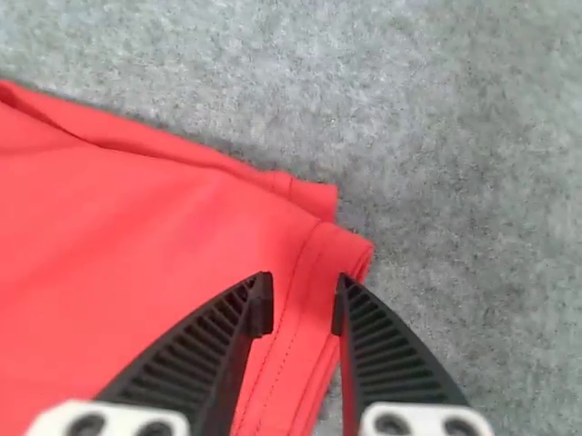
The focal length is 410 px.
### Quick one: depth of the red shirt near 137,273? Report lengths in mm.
Looks like 157 mm.

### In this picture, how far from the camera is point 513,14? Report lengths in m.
Somewhere near 0.183 m.

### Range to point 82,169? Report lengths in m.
0.153 m.

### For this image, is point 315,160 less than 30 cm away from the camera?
yes

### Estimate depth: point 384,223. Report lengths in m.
It's roughly 0.179 m from the lens.

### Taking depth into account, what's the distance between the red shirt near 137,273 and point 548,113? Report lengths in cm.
18.7 cm

